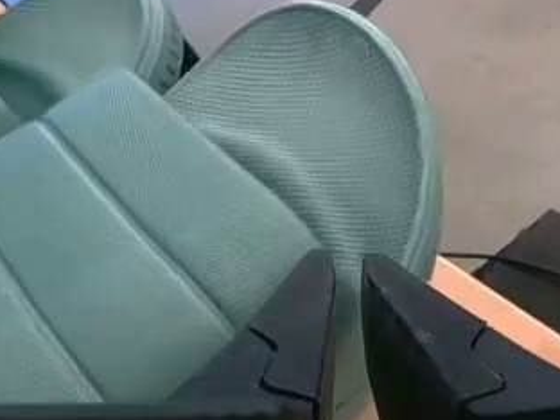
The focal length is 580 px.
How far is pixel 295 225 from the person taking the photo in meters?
0.12

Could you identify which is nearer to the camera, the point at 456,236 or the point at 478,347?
the point at 478,347

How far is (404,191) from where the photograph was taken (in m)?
0.13

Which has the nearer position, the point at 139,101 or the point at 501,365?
the point at 501,365

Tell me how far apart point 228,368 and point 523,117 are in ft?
4.33

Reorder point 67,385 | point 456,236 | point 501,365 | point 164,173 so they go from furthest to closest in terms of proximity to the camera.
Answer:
point 456,236 → point 164,173 → point 67,385 → point 501,365

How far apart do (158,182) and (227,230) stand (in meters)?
0.02

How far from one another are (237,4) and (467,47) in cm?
73.1

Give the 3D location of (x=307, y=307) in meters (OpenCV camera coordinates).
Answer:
(0.004, 0.013, 0.082)

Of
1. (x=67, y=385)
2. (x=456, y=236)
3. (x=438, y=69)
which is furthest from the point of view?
(x=438, y=69)

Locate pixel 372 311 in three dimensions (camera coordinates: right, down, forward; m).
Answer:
(0.015, 0.017, 0.098)

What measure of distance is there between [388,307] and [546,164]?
1225mm

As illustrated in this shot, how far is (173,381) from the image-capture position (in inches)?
4.11

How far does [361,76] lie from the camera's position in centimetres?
14.4

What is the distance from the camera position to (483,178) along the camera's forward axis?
1.22 metres

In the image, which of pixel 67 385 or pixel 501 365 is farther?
pixel 67 385

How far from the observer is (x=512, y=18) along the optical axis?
1.38 meters

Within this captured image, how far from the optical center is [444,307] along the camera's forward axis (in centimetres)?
8.2

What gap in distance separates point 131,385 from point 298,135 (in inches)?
2.68

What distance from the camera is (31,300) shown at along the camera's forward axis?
11.4cm

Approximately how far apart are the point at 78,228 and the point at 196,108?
1.82 inches

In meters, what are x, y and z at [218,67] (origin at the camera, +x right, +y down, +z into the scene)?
(-0.016, -0.038, 0.155)

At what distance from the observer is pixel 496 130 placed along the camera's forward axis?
4.137 feet
